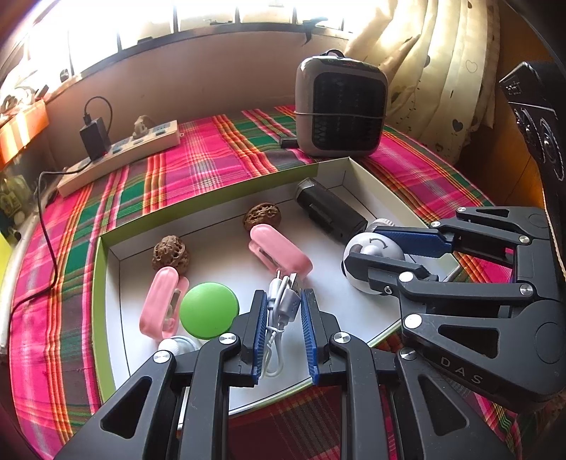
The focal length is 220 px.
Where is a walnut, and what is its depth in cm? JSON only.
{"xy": [263, 216], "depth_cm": 15.9}
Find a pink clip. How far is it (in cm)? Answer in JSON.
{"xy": [279, 253], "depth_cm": 13.9}
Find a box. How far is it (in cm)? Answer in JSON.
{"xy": [106, 268], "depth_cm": 12.6}
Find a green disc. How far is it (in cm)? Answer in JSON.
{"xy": [209, 309], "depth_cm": 10.5}
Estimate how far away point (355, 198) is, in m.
0.211
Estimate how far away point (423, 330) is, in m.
0.062
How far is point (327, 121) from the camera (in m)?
0.222
